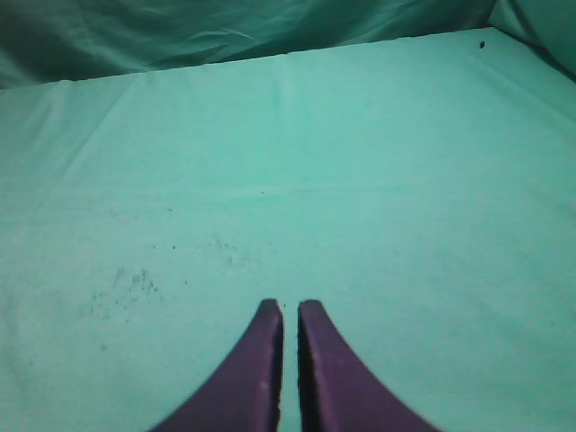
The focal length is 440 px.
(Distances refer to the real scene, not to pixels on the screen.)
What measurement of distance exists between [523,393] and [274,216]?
0.214 m

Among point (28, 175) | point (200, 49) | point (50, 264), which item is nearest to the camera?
point (50, 264)

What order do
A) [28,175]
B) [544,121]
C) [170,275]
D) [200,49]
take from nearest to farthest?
[170,275] → [544,121] → [28,175] → [200,49]

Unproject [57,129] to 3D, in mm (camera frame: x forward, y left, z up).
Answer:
(574, 300, 92)

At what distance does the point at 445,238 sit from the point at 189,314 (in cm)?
18.9

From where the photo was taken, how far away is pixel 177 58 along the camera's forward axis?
731mm

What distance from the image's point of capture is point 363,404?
7.1 centimetres

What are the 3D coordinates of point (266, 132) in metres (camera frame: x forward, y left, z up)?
(0.487, 0.026, 0.074)

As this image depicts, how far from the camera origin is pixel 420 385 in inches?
9.46

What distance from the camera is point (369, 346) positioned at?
0.263 meters

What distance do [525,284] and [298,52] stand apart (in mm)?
491

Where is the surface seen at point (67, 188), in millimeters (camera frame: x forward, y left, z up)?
(455, 228, 12)

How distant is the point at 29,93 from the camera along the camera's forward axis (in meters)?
0.702

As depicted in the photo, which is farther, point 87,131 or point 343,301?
point 87,131

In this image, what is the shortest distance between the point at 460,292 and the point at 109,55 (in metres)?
0.672

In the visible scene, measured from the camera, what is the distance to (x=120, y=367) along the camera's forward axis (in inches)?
10.87

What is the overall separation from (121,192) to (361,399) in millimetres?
405

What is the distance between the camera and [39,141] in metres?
0.553

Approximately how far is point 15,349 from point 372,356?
23.6 centimetres

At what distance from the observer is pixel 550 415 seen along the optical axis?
219mm

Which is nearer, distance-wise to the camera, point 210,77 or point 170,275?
point 170,275

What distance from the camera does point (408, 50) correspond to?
0.607m

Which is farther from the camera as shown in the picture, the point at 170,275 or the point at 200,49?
the point at 200,49
